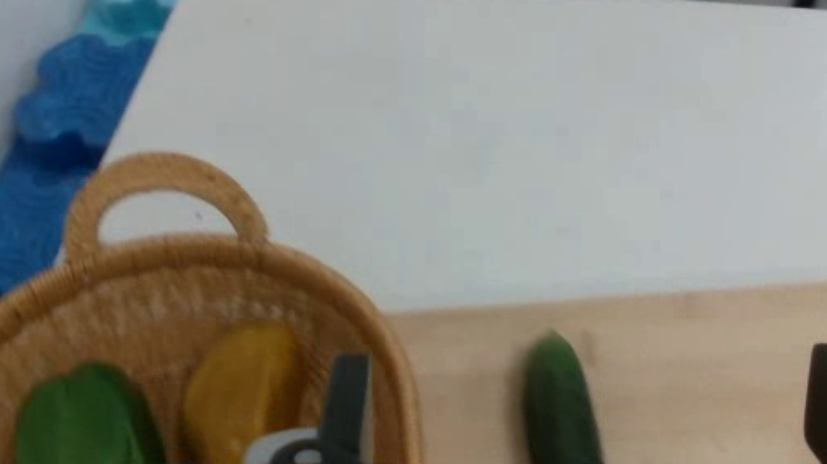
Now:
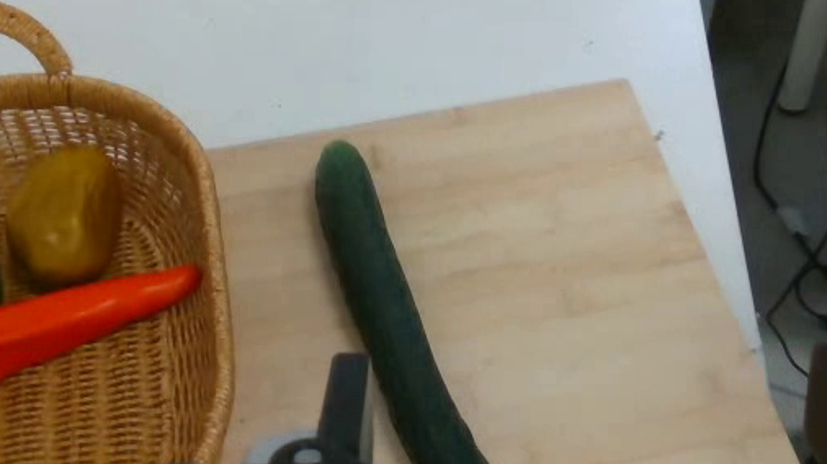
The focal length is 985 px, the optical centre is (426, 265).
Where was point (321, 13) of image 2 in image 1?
[528, 139]
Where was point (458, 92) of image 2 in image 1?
[685, 264]
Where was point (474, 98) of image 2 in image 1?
[705, 275]
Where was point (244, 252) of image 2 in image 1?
[434, 456]
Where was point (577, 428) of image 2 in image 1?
out of view
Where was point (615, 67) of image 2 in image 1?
out of view
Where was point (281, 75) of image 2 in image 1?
[481, 217]
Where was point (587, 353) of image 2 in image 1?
out of view
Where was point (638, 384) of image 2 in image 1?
out of view
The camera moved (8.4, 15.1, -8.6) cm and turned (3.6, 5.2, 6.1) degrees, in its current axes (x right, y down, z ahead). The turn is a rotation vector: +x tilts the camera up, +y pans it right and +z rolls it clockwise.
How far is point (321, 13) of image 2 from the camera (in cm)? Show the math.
Same point in image 1: (528, 139)
Lens distortion: small
Without the rotation = (528, 139) rotated by (-3.6, -5.2, -6.1) degrees = (428, 197)
Disparity in y = 197 - 13 = 184 px
Pixels from centre = 197 - 265 = -68 px
Depth = (focal length * move down - pixels from centre * move ahead) / disparity = (985 * 15.1 - (-68) * (-8.6)) / 184 = (14873.5 - 584.8) / 184 = 14288.7 / 184 = 77.7 cm
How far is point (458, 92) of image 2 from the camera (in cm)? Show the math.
Same point in image 1: (685, 264)
Lens distortion: small
Without the rotation = (685, 264) rotated by (-3.6, -5.2, -6.1) degrees = (593, 303)
Disparity in y = 303 - 92 = 211 px
Pixels from centre = 303 - 265 = 38 px
Depth = (focal length * move down - pixels from centre * move ahead) / disparity = (985 * 15.1 - 38 * (-8.6)) / 211 = (14873.5 - (-326.8)) / 211 = 15200.3 / 211 = 72.0 cm
